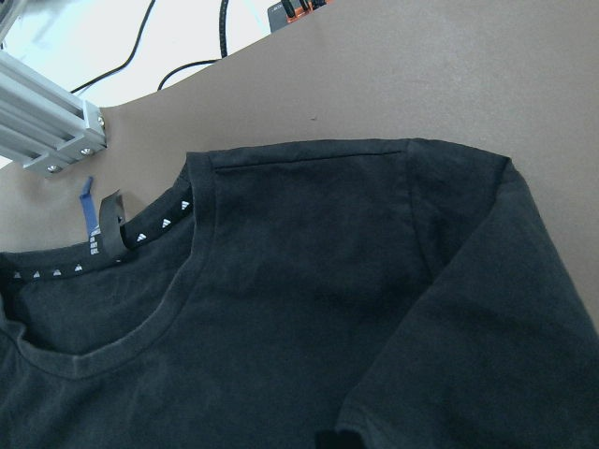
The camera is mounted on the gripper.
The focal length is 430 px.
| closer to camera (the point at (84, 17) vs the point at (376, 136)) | the point at (376, 136) |
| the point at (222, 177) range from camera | 11.2 inches |
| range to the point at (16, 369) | 12.2 inches |
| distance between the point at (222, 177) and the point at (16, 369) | 8.1 inches |
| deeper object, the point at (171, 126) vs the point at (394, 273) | the point at (171, 126) |
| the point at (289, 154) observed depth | 11.0 inches |
